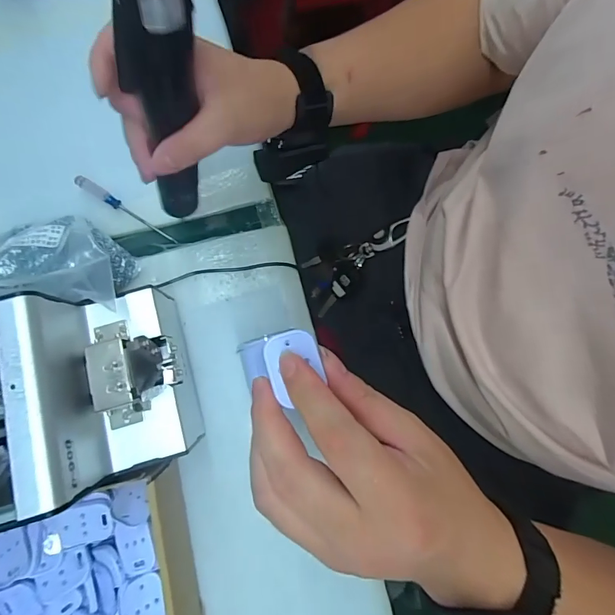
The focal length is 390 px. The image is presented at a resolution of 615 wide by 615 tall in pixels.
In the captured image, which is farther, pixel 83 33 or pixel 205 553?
pixel 83 33

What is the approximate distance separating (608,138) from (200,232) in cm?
31.4

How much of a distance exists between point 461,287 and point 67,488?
300 millimetres

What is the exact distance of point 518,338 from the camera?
30.3cm

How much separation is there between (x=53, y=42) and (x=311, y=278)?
44.1 cm

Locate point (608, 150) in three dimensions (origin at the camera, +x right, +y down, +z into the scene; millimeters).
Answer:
(155, -83, 215)

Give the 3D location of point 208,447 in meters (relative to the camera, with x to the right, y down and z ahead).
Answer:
(-0.097, 0.131, 0.383)

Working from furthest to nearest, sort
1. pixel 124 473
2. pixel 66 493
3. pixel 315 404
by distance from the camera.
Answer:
pixel 124 473 > pixel 66 493 > pixel 315 404

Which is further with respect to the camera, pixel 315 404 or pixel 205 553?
pixel 205 553

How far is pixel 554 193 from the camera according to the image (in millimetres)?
247

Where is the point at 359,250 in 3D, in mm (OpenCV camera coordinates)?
(58, -69, 462)

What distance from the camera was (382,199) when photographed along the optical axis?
42.9 centimetres

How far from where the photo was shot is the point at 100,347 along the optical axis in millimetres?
260

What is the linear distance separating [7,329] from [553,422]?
358mm

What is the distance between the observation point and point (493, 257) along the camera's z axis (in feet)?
0.98

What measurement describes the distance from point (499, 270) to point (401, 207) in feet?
0.53

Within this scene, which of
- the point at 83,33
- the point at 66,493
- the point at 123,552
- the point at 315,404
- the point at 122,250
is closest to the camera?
the point at 315,404

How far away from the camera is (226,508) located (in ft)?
1.27

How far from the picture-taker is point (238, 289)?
1.224ft

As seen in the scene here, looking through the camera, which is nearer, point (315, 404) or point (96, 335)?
point (315, 404)

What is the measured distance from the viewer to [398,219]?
43.6 cm

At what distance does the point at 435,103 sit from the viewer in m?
0.35

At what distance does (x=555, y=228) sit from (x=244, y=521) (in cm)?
35.4
